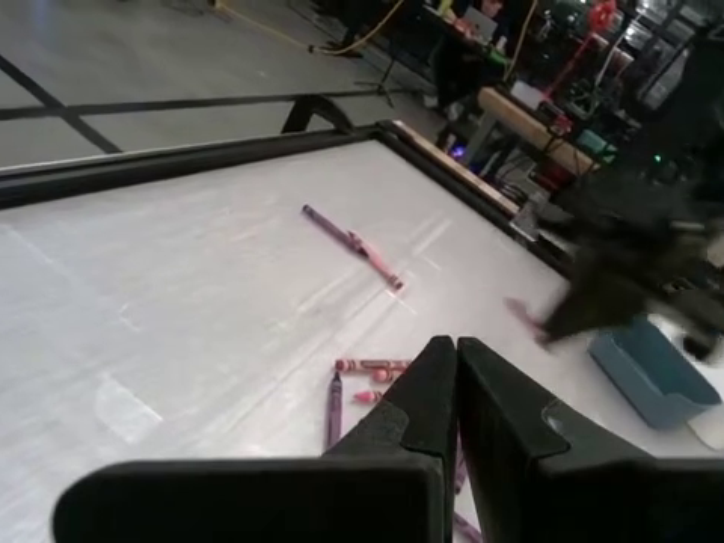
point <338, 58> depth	390.5 cm.
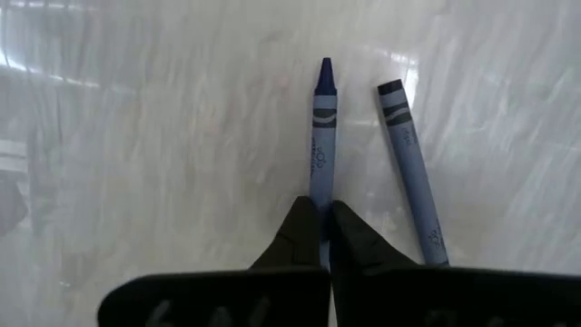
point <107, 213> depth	9.3 cm.
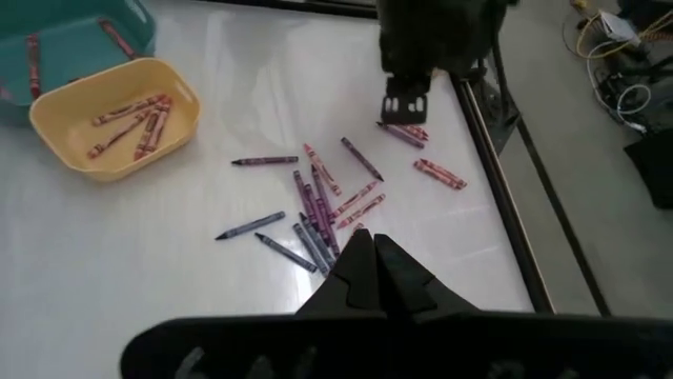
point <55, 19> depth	43.2 cm.
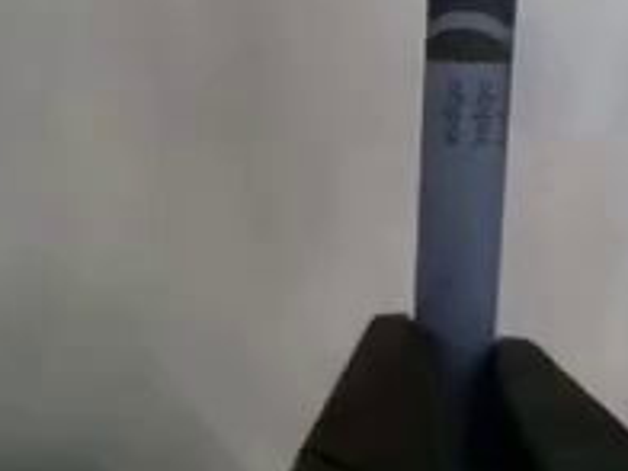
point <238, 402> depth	16.6 cm.
